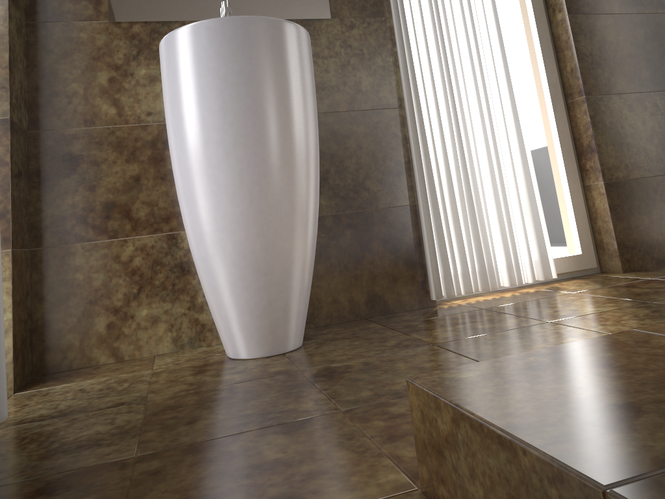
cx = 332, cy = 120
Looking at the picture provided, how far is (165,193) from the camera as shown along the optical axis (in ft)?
5.90

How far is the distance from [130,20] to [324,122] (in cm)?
74

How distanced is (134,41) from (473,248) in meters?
1.37

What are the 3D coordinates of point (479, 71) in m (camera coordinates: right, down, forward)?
(0.57, -0.19, 2.16)

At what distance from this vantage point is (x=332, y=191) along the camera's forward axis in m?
1.94

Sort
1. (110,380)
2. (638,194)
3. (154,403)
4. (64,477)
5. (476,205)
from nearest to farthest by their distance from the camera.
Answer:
(64,477)
(154,403)
(110,380)
(476,205)
(638,194)

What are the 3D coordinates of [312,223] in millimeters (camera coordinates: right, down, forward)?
(-57, 288, 1563)

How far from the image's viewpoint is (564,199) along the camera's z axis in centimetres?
248

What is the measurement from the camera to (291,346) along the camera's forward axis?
1503 millimetres

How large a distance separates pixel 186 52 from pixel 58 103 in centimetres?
54

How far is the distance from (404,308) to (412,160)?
20.2 inches

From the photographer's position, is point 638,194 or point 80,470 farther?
point 638,194

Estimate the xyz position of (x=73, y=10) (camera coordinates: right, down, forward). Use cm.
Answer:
(-85, -36, 184)

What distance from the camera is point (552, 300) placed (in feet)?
5.85

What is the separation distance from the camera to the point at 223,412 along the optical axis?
1.04 meters

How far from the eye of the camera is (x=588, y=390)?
549 millimetres

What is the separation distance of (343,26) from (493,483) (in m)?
1.74

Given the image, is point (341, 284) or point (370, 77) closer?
point (341, 284)

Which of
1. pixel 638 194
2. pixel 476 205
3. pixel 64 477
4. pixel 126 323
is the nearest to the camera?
pixel 64 477

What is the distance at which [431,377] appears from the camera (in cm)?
66

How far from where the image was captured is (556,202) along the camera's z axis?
4.67 metres

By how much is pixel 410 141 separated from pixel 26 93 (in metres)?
1.27

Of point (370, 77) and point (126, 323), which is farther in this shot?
point (370, 77)
